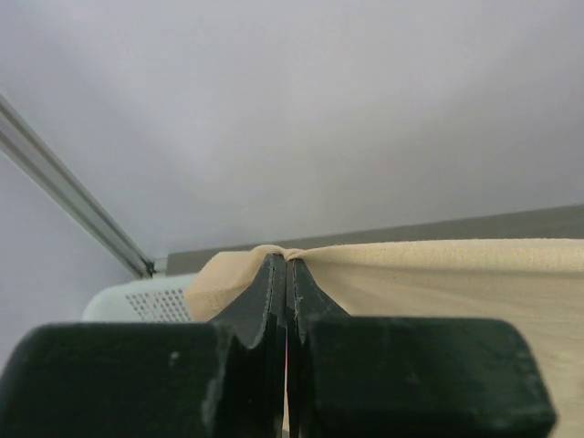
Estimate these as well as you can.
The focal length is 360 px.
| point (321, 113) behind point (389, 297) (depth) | 28.0 cm |
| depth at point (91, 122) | 42.6 cm |
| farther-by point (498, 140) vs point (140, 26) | 14.9 cm |
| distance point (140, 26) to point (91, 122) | 14.3 cm |
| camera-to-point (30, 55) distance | 35.6 cm |
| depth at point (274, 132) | 45.6 cm |
